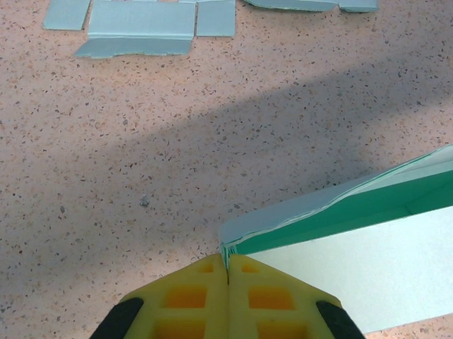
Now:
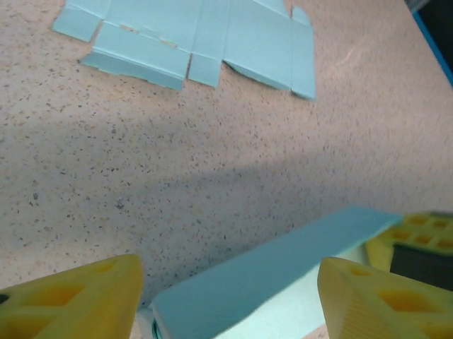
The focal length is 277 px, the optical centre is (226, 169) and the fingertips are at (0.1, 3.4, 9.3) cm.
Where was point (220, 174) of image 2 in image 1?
[255, 143]
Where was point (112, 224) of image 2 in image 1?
[141, 226]
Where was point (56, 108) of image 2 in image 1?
[65, 112]
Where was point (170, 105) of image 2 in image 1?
[183, 74]
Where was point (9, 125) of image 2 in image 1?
[27, 142]
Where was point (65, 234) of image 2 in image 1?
[96, 243]
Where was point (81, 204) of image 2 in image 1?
[106, 209]
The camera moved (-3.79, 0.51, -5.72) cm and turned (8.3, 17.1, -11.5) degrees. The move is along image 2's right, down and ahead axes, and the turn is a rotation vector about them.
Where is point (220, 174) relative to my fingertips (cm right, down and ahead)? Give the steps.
In image 1: (255, 143)
Lens distortion: small
With the camera's turn undone = (255, 143) rotated by (-8.3, -17.1, 11.5) degrees = (173, 181)
Shift in x = 173 - 220 = -47 px
Pixels from centre = 173 - 226 = -53 px
Depth = (focal length · move right - pixels from centre · move ahead) / shift = (277 · (-3.79) - (-53) · (-5.72)) / (-47) = (-1049.83 - 303.16) / (-47) = -1352.99 / (-47) = 28.8 cm
Right of the camera = (x - centre x) · depth / focal length = (220 - 226) · 28.8 / 277 = -0.6 cm
Down from the camera = (y - centre y) · depth / focal length = (174 - 169) · 28.8 / 277 = 0.5 cm
From the fingertips = (right, down, depth) - fingertips = (-0.6, 0.5, 28.8) - (0.1, 3.4, 9.3) = (-0.7, -2.9, 19.5) cm
Between the fingers? no
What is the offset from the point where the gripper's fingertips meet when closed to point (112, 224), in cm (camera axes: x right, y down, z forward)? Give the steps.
In image 1: (141, 226)
Lens distortion: small
With the camera's turn undone = (141, 226) rotated by (-8.3, -17.1, 11.5) degrees = (15, 251)
Shift in x = 15 - 112 = -97 px
Pixels from centre = 15 - 226 = -211 px
Depth = (focal length · move right - pixels from centre · move ahead) / shift = (277 · (-3.79) - (-211) · (-5.72)) / (-97) = (-1049.83 - 1206.92) / (-97) = -2256.75 / (-97) = 23.3 cm
Right of the camera = (x - centre x) · depth / focal length = (112 - 226) · 23.3 / 277 = -9.6 cm
Down from the camera = (y - centre y) · depth / focal length = (224 - 169) · 23.3 / 277 = 4.6 cm
From the fingertips = (right, down, depth) - fingertips = (-9.6, 4.6, 23.3) - (0.1, 3.4, 9.3) = (-9.7, 1.2, 14.0) cm
Between the fingers? no
